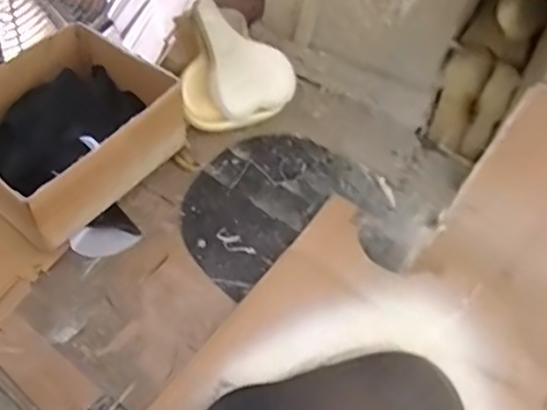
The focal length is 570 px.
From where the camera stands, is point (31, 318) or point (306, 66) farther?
point (306, 66)

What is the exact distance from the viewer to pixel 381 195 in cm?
103.8

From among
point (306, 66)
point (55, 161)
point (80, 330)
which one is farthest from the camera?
point (306, 66)

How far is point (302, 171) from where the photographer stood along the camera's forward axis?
3.445 feet

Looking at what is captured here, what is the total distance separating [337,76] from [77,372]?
735 mm

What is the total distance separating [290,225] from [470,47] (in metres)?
0.471

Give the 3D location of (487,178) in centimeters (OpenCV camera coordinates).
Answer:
(30.7, -3.7, 97.1)

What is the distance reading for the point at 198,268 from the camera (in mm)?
889

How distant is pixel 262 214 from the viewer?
980 mm

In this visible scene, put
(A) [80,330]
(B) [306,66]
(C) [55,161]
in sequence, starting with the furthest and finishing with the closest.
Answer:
(B) [306,66], (C) [55,161], (A) [80,330]

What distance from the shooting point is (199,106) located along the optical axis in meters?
1.025

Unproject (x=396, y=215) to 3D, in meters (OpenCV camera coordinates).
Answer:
(0.191, 0.019, 1.023)

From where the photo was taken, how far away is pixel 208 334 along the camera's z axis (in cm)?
82.8

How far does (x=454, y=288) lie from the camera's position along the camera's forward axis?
3.113ft

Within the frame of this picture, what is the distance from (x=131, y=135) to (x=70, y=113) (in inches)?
5.30

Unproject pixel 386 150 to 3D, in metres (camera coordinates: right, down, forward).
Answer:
(0.187, -0.096, 1.106)

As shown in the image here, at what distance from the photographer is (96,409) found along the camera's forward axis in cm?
73.8

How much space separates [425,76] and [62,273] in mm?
717

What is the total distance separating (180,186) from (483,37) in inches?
23.10

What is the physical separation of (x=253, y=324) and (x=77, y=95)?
0.469 metres

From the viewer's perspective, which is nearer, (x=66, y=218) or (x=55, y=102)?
(x=66, y=218)

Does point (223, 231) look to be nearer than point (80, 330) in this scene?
No

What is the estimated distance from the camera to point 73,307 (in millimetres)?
815
